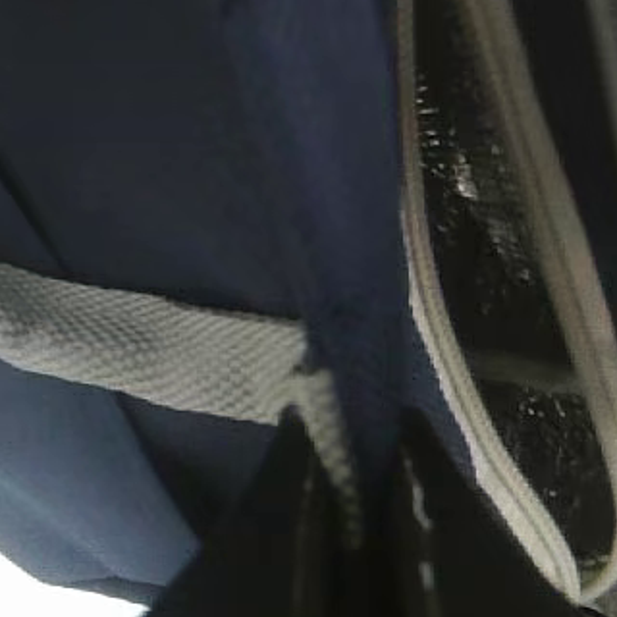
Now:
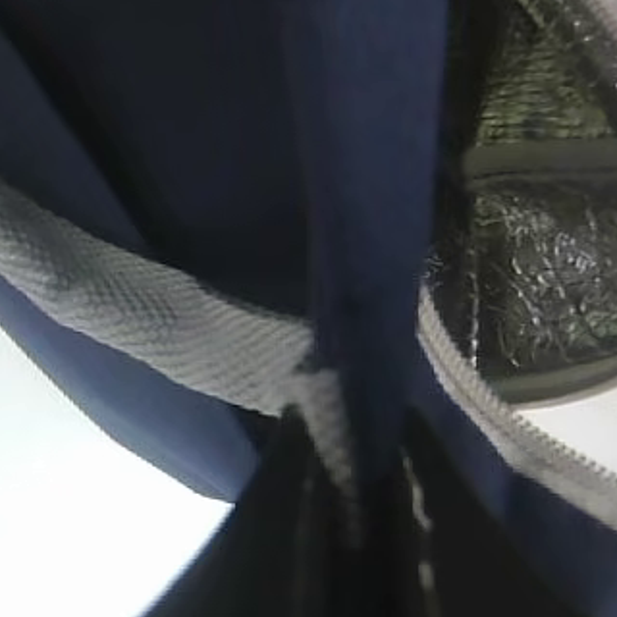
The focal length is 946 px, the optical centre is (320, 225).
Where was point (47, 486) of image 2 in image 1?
out of view
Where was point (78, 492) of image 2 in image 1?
out of view
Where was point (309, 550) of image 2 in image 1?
on the gripper
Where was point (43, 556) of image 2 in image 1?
out of view
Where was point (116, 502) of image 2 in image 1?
out of view
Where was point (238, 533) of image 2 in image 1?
on the gripper
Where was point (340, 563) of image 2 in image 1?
on the gripper
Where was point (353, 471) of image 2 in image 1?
on the gripper
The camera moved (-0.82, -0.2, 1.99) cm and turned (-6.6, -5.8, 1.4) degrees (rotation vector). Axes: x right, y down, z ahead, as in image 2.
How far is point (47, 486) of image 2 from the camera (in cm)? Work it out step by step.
In image 1: out of view, so can't triangulate
Depth: about 29.9 cm
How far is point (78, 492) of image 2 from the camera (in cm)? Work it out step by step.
In image 1: out of view, so can't triangulate
Depth: about 30.3 cm
